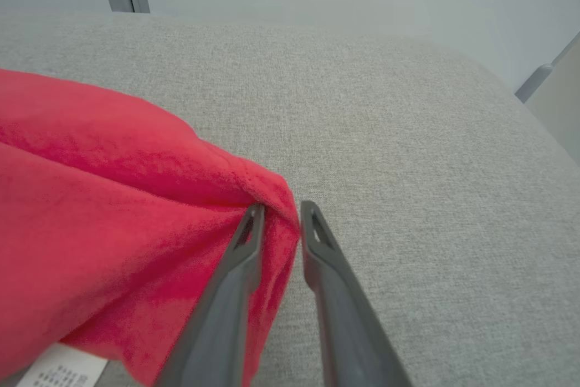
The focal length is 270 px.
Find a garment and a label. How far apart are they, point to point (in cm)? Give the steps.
Garment: pixel (57, 211), depth ≈ 11.0 cm
Label: pixel (65, 372), depth ≈ 10.0 cm
Offset across the image ≈ 6.1 cm
Depth offset = 11.0 - 10.0 = 1.0 cm
Straight-line distance = sqrt(offset across the image^2 + depth offset^2) = sqrt(6.1^2 + 1.0^2) = 6.2 cm
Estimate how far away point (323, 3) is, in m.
0.537
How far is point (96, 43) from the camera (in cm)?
22.1
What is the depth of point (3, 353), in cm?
8.9
